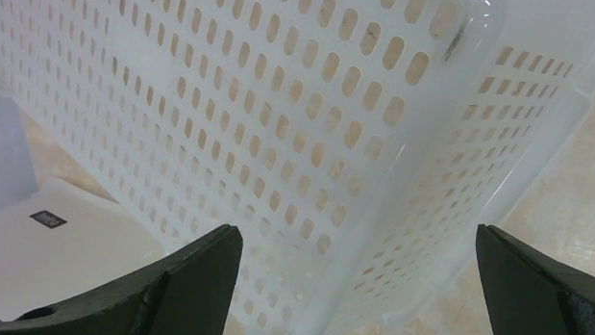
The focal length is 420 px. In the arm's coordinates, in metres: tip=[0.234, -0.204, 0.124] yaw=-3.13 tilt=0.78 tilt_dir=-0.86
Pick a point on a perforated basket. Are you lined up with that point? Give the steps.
Perforated basket: pixel (325, 98)
Going straight down, the gripper lands at: (367, 230)
Gap right in the image ≈ -0.016 m
Gap up in the image ≈ 0.047 m
Image right, in the arm's axes = (cos(yaw), sin(yaw)) = (cos(-3.13), sin(-3.13)) = (-1.000, -0.012)
Image up, in the arm's axes = (-sin(yaw), cos(yaw)) = (0.012, -1.000)
Move = gap right × image right + gap up × image up = -0.016 × (-1.000, -0.012) + 0.047 × (0.012, -1.000) = (0.017, -0.047) m
Target = tip + move = (0.234, -0.204) + (0.017, -0.047) = (0.251, -0.251) m
Length of the move = √(0.017² + (-0.047)²) = 0.050 m
Lined up (within 0.02 m)? 0.050 ≥ 0.02, so no
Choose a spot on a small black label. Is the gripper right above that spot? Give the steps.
Small black label: pixel (45, 217)
Going straight down, the gripper lands at: (367, 230)
Gap right in the image ≈ -0.394 m
Gap up in the image ≈ -0.094 m (measured parallel to the ground, though from here the point appears above the landing spot)
Image right, in the arm's axes = (cos(yaw), sin(yaw)) = (cos(-3.13), sin(-3.13)) = (-1.000, -0.012)
Image up, in the arm's axes = (-sin(yaw), cos(yaw)) = (0.012, -1.000)
Move = gap right × image right + gap up × image up = -0.394 × (-1.000, -0.012) + (-0.094) × (0.012, -1.000) = (0.393, 0.099) m
Target = tip + move = (0.234, -0.204) + (0.393, 0.099) = (0.627, -0.105) m
Length of the move = √(0.393² + 0.099²) = 0.405 m
Lined up (within 0.02 m)? 0.405 ≥ 0.02, so no
